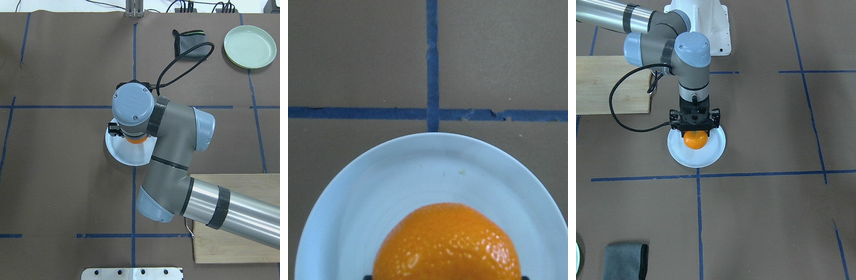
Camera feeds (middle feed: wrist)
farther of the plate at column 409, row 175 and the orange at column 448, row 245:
the plate
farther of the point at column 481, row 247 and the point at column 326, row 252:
the point at column 326, row 252
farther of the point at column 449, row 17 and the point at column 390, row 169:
the point at column 449, row 17
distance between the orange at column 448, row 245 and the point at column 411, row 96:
12.0 cm
